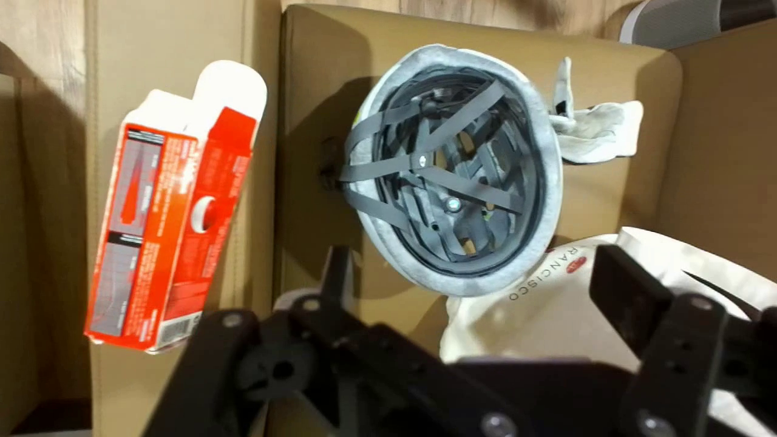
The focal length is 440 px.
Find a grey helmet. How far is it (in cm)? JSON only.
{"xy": [465, 211], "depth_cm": 50.8}
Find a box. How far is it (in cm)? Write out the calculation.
Location: (182, 158)
Opposite edges: (128, 347), (206, 67)
Apparent size = √((206 − 128)² + (347 − 67)²) = 291 px
Physical size ≈ 18.0 cm
Distance from the camera = focal length × physical size ÷ apparent size = 440 × 18.0 ÷ 291 = 27.2 cm
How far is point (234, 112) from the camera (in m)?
0.277
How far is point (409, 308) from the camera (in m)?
0.591
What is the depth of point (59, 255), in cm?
92.9
